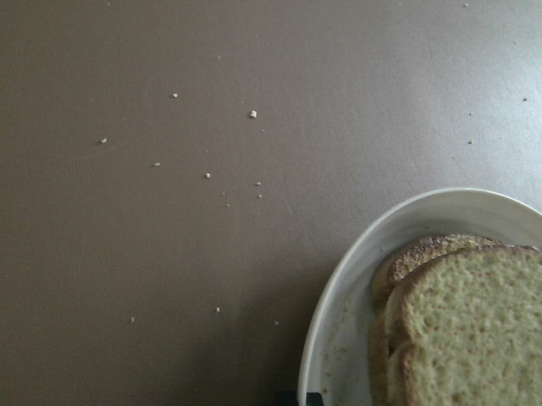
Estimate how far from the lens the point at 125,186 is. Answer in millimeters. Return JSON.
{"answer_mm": 174}

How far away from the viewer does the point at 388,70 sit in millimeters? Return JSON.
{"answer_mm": 254}

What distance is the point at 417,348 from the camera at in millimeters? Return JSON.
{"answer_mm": 147}

